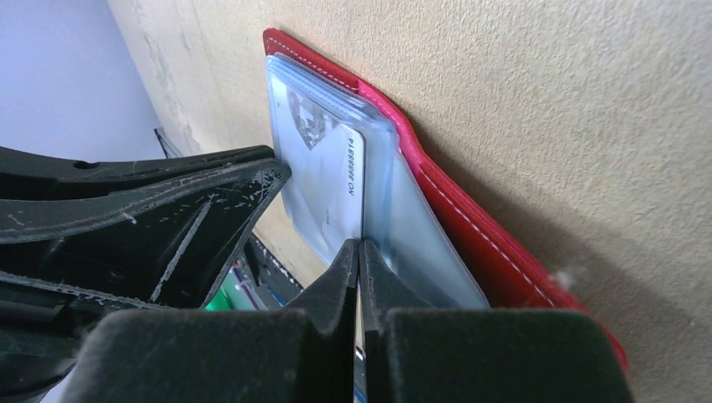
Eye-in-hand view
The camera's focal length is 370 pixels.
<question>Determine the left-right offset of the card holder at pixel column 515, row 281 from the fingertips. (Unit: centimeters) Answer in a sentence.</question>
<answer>The lateral shift required before the jaws line up with the card holder at pixel column 515, row 281 is 4.0 centimeters right.</answer>
